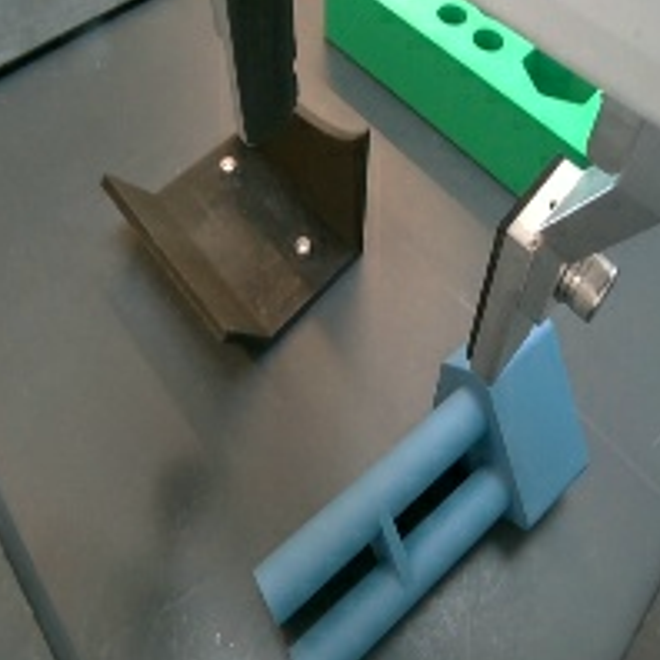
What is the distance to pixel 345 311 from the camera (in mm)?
313

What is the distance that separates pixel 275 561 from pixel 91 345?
166 mm

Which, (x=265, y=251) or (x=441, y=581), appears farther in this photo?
(x=265, y=251)

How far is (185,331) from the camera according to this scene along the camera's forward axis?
307 millimetres

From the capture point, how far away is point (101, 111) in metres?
0.392

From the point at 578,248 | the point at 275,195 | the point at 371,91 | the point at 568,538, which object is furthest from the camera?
the point at 371,91

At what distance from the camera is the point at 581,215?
9.8 cm

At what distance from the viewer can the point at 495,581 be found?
0.245 m

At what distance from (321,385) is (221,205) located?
11.8cm

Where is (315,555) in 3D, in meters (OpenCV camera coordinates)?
(-0.006, 0.065, 0.203)

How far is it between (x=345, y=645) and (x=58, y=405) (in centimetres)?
18.4

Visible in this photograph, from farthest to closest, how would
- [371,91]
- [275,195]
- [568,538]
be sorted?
[371,91], [275,195], [568,538]

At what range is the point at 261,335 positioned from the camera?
0.956ft

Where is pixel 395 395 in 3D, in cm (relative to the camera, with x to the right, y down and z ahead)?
(3.6, 2.7, 28.9)

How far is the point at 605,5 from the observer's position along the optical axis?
0.064 meters

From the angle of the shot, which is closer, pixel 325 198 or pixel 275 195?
pixel 325 198

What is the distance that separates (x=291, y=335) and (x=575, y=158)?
18.9 cm

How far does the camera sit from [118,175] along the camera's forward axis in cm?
36.4

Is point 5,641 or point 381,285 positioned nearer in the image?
point 5,641

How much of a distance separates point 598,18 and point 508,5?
0.54 inches

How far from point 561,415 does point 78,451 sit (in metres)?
0.241

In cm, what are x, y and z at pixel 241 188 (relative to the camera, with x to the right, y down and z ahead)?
(-5.9, -7.1, 34.8)

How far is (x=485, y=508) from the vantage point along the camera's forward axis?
231 millimetres
